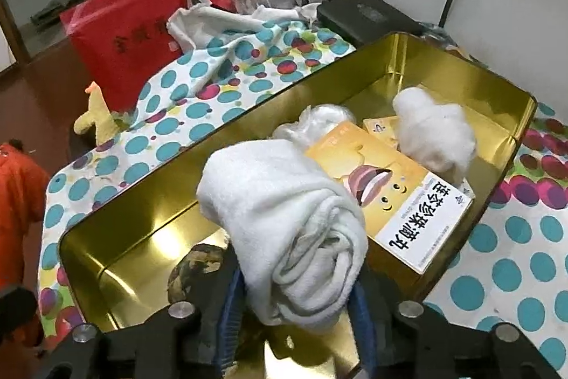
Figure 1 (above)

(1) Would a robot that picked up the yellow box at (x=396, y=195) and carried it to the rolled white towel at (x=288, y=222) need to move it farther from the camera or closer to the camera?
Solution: Closer.
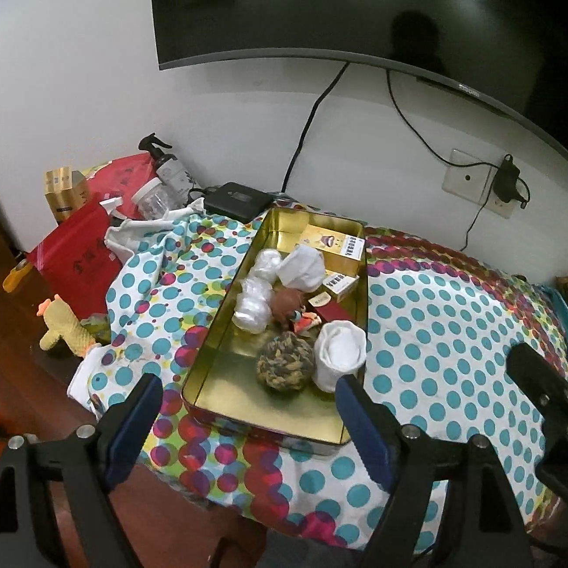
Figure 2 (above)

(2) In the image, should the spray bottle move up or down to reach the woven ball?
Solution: Down.
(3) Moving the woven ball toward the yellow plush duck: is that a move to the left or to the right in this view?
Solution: Left.
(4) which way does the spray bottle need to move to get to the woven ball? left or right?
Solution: Right.
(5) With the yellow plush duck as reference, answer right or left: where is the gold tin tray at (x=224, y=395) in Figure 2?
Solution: Right.
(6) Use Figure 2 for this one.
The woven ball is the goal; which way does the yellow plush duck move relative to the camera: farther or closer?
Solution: Closer.
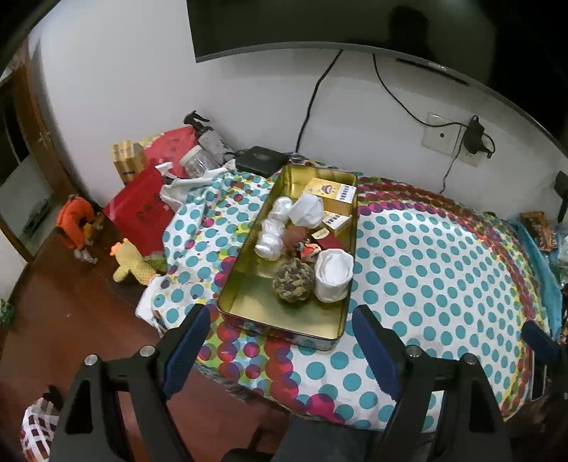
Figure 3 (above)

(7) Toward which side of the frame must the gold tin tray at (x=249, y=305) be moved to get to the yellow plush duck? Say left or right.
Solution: Left.
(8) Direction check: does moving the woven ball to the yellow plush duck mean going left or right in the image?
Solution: Left.
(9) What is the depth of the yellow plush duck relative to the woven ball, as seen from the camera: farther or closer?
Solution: Farther.
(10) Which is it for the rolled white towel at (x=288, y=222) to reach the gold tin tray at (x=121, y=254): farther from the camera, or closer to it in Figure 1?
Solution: Farther.
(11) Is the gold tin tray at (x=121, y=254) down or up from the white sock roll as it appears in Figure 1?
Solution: Down.
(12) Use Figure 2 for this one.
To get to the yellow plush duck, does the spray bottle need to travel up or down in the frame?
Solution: Down.
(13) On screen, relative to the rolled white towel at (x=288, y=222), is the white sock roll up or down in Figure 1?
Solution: Up.
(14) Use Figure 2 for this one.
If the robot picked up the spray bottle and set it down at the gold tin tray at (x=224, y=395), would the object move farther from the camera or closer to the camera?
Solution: Closer.
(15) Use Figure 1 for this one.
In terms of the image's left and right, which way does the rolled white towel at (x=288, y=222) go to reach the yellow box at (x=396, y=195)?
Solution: Right.
